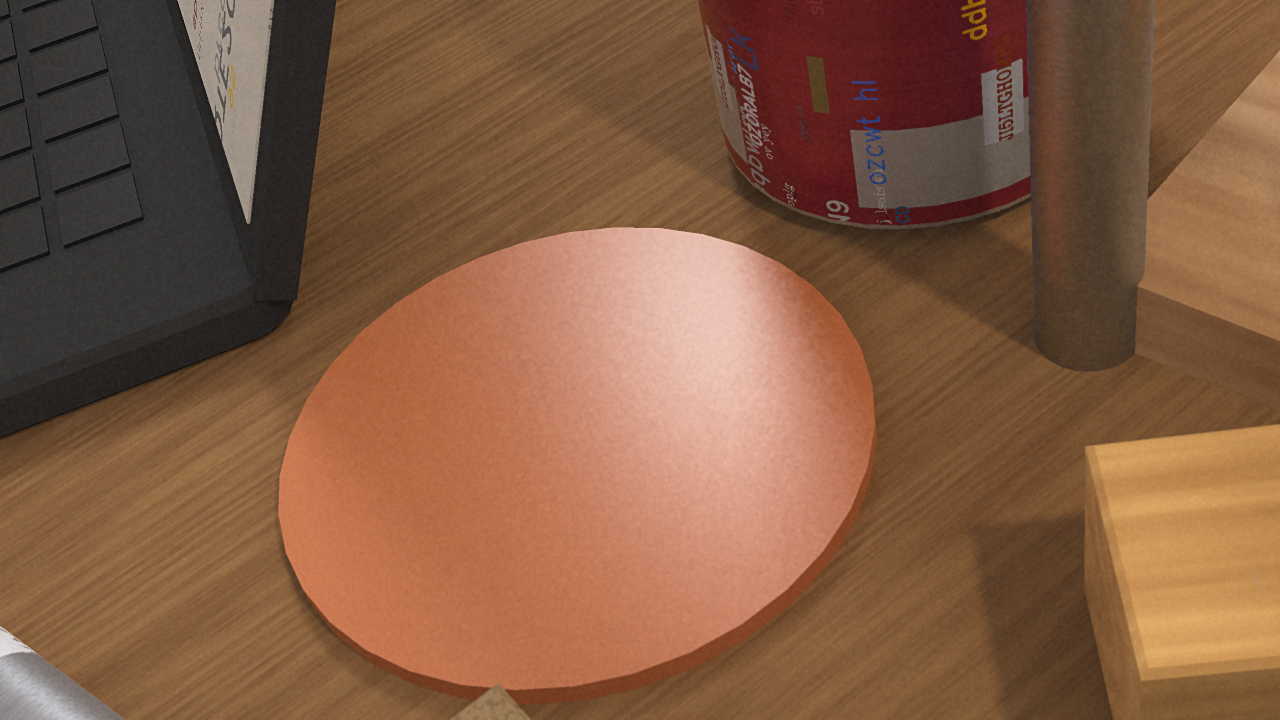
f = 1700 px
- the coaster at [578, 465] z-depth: 27.7 centimetres.
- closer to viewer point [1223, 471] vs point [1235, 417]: Point [1223, 471].
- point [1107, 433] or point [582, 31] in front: Point [1107, 433].
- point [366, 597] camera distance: 26.6 centimetres.
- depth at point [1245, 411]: 26.5 centimetres.
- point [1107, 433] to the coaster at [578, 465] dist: 8.4 centimetres.
